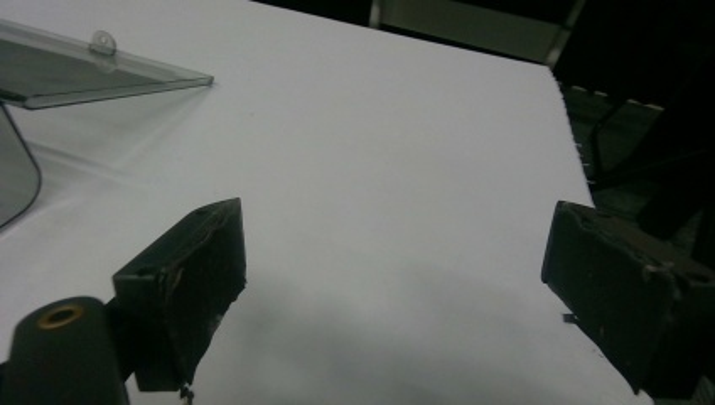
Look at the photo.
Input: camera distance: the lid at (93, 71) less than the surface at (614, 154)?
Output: Yes
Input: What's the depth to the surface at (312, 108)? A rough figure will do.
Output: That's 25 cm.
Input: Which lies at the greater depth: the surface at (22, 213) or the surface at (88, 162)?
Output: The surface at (88, 162), by depth.
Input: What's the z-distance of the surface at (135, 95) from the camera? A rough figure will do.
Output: Maybe 22 cm.
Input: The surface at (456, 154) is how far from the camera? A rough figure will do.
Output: Estimated at 23 cm.
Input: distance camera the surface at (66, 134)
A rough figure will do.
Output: Estimated at 19 cm.
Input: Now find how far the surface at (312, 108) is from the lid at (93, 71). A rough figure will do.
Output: They're about 15 cm apart.
